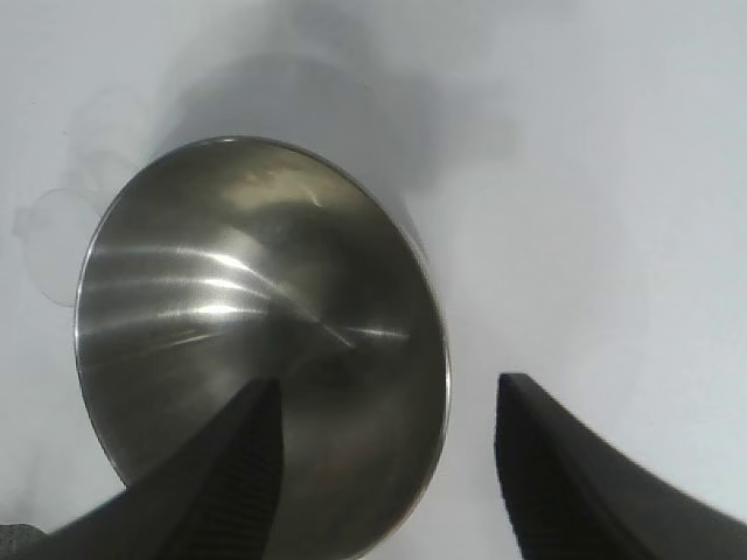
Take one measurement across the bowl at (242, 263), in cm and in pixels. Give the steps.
Real span ≈ 19.2 cm
Edges: (88, 249), (443, 437)
Apparent span = √((443 − 88)² + (437 − 249)²) = 402 px
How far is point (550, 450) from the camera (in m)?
0.089
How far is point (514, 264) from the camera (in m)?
0.327
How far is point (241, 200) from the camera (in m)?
0.332
